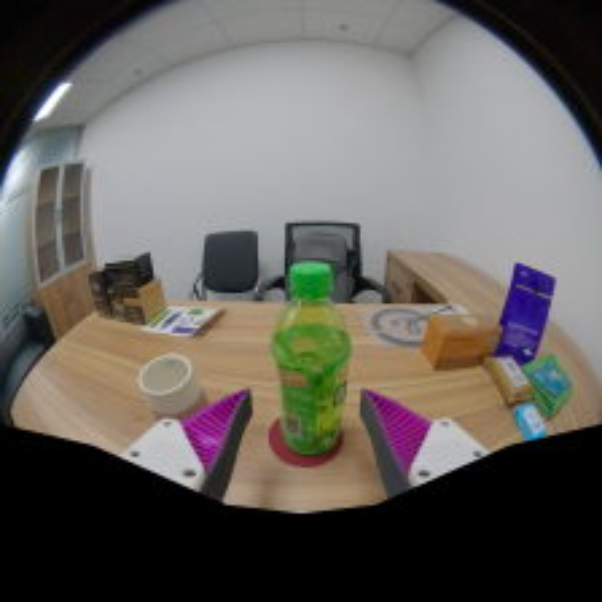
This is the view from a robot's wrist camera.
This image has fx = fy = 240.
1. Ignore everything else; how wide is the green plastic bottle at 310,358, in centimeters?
5.1 cm.
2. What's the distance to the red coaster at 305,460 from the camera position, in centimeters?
21.5 cm.
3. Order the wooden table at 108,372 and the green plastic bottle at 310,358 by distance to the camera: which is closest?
The green plastic bottle.
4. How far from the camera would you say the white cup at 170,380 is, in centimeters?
26.9 cm.
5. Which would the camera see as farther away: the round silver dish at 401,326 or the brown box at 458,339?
The round silver dish.
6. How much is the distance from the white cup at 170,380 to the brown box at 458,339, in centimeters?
44.1 cm.
